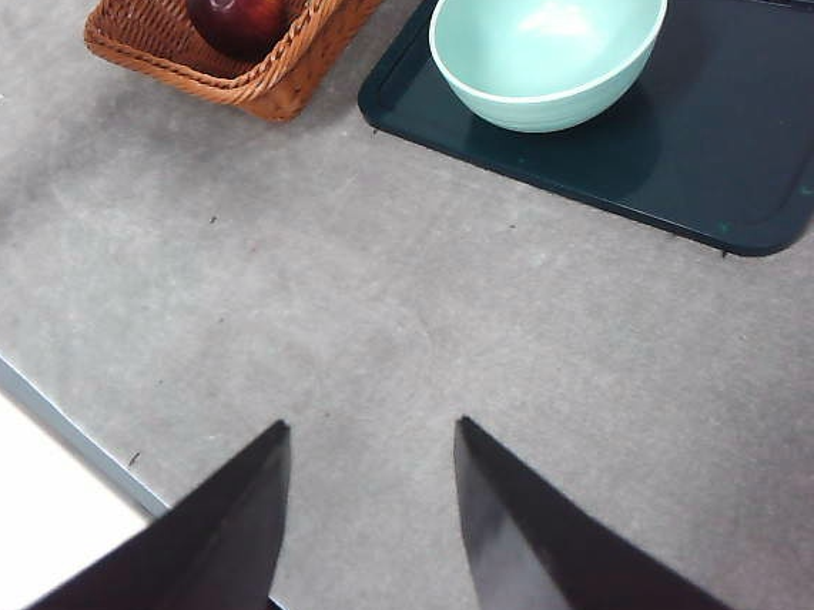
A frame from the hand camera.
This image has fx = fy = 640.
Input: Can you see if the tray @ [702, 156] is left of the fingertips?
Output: no
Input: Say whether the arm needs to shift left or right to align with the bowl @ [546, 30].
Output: right
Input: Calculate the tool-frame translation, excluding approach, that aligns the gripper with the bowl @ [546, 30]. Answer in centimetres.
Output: 10.6 centimetres to the right / 7.5 centimetres up
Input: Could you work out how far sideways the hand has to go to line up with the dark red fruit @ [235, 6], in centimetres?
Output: 8.8 centimetres to the left
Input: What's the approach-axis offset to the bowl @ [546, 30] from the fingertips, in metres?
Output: approx. 0.313 metres
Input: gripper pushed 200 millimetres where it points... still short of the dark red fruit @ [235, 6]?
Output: yes
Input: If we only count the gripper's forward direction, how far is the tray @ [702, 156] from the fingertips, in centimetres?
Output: approx. 22.8 centimetres
